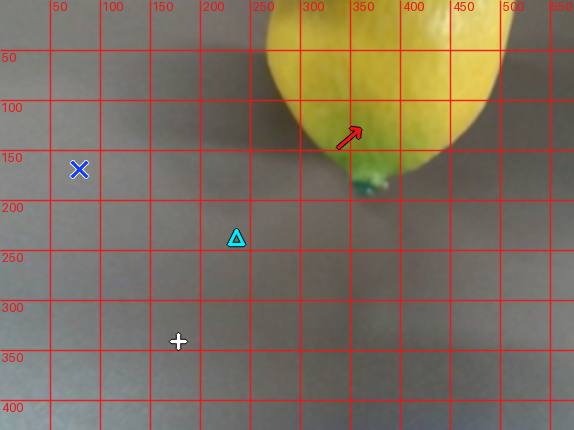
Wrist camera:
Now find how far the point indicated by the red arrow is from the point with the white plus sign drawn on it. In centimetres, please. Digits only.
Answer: 7.2
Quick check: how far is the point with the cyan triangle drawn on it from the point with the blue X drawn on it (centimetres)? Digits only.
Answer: 4.9
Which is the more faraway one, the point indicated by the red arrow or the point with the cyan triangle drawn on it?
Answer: point with the cyan triangle drawn on it
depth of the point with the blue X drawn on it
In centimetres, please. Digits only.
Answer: 17.1
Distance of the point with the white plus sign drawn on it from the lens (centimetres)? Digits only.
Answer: 15.5
